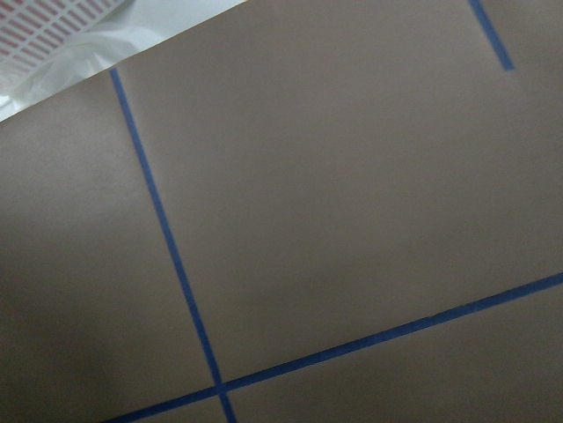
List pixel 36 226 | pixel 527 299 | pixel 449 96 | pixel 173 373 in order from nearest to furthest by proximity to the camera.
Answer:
pixel 527 299 < pixel 449 96 < pixel 173 373 < pixel 36 226

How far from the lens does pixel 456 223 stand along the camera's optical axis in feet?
1.327

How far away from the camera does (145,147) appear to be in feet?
1.569

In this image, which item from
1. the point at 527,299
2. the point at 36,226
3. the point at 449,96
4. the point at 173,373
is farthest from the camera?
the point at 36,226

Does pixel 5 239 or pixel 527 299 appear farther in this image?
pixel 5 239

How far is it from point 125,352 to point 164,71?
32.6cm

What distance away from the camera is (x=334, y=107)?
439 millimetres

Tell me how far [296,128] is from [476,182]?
0.627ft

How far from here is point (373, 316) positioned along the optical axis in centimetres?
41.3

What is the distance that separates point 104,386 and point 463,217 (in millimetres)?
430

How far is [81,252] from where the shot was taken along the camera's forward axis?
0.482 meters

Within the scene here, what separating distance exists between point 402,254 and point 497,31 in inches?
9.69

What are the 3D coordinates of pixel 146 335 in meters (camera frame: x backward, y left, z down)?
(-0.458, 0.152, 0.136)

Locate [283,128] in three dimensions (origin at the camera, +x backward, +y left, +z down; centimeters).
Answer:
(-44.8, -0.2, -9.4)

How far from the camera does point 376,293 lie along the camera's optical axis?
414 millimetres

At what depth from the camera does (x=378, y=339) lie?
1.345 ft

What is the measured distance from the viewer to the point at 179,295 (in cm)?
45.4

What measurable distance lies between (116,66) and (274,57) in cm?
19.6

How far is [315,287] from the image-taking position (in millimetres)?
427

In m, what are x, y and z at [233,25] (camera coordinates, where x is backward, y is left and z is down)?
(-0.471, 0.056, -0.216)

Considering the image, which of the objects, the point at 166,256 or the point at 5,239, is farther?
the point at 5,239

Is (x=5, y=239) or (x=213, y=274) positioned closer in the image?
(x=213, y=274)

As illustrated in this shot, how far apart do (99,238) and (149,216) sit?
0.219 feet
